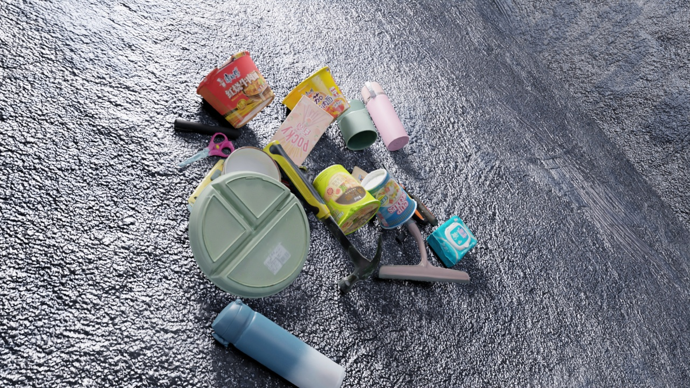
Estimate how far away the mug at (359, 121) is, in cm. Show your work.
Edge pixels: (349, 101), (368, 147)
Physical size parallel to the image plane: about 12.5 cm
Size in pixels = sqrt((368 - 349)^2 + (147 - 101)^2) = 50 px
Focal length: about 490 px
Depth = focal length * physical size / size in pixels = 490 * 12.5 / 50 = 122.5 cm
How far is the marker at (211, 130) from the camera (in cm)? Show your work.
Edge pixels: (173, 123), (240, 134)
Physical size parallel to the image plane: about 13.4 cm
Size in pixels = sqrt((240 - 173)^2 + (134 - 123)^2) = 68 px
Depth = focal length * physical size / size in pixels = 490 * 13.4 / 68 = 96.6 cm
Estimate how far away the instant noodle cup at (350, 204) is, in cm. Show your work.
Edge pixels: (326, 168), (365, 223)
Physical size parallel to the image plane: about 14.4 cm
Size in pixels = sqrt((365 - 326)^2 + (223 - 168)^2) = 67 px
Depth = focal length * physical size / size in pixels = 490 * 14.4 / 67 = 105.3 cm
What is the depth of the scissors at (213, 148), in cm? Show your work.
Edge pixels: (178, 167), (221, 132)
Physical size parallel to the image plane: about 10.6 cm
Size in pixels = sqrt((221 - 178)^2 + (167 - 132)^2) = 55 px
Depth = focal length * physical size / size in pixels = 490 * 10.6 / 55 = 94.4 cm
